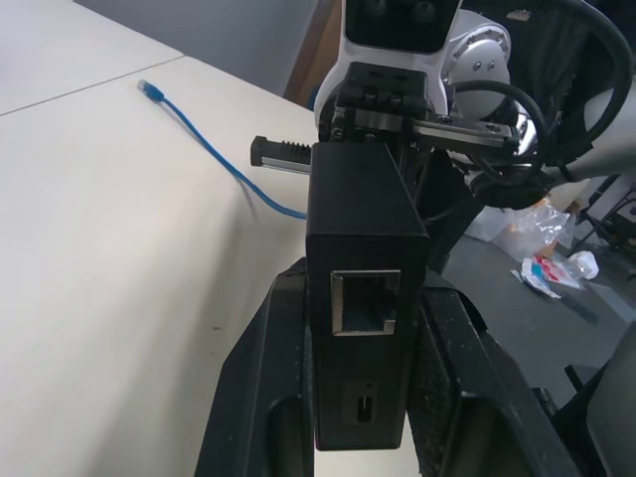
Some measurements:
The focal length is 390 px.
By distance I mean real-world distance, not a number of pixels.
Prompt: Next, the distance between point (367, 362) and point (380, 304).
Response: About 13 mm

Prompt: Say how far point (221, 296) is from point (448, 308).
Response: About 199 mm

Prompt: Need the camera-distance difference: point (221, 296) minus point (448, 308).
Response: About 177 mm

Prompt: How far into the scene is point (401, 53), counting from the camera?
Response: About 162 mm

Prompt: distance camera point (290, 304)
Response: About 75 mm

Prompt: What depth would a depth sensor at the camera report for point (380, 304)?
Response: About 71 mm

Prompt: Between point (367, 362) and point (141, 440), how much farther out is the latter?
Response: About 91 mm

Prompt: How far does point (401, 53) sit from point (290, 304)?
Response: About 132 mm

